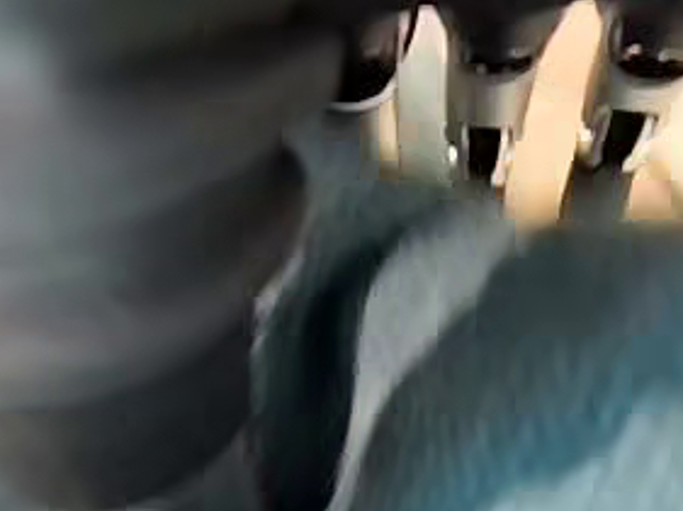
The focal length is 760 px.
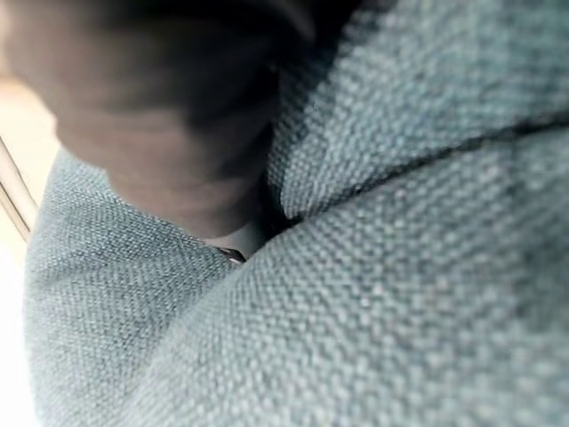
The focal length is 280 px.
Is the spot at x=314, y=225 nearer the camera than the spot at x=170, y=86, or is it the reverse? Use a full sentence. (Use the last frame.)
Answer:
For the spot at x=314, y=225 versus the spot at x=170, y=86, closer to the camera is the spot at x=170, y=86.
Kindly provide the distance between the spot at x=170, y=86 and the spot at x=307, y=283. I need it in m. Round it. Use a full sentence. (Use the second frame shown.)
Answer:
The distance separating the spot at x=170, y=86 and the spot at x=307, y=283 is roughly 0.05 m.
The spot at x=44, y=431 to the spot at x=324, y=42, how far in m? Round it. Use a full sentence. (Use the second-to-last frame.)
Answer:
The segment joining the spot at x=44, y=431 and the spot at x=324, y=42 has a length of 0.04 m.
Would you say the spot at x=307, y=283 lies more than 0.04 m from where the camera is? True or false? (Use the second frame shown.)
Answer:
True
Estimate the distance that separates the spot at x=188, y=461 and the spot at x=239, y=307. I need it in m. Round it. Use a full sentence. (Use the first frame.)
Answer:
Between the spot at x=188, y=461 and the spot at x=239, y=307, the distance is 0.02 m.
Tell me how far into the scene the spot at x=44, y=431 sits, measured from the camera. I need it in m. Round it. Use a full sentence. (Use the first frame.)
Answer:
From where the picture was taken, the spot at x=44, y=431 is about 0.06 m away.
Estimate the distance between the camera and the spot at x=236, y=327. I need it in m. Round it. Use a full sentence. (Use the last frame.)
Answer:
Relative to the camera, the spot at x=236, y=327 sits at a depth of 0.07 m.
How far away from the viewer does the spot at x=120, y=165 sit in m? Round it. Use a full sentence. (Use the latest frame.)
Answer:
The depth of the spot at x=120, y=165 is 0.06 m.
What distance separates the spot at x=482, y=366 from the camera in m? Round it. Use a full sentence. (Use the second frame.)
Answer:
The distance between the lens and the spot at x=482, y=366 is 0.04 m.
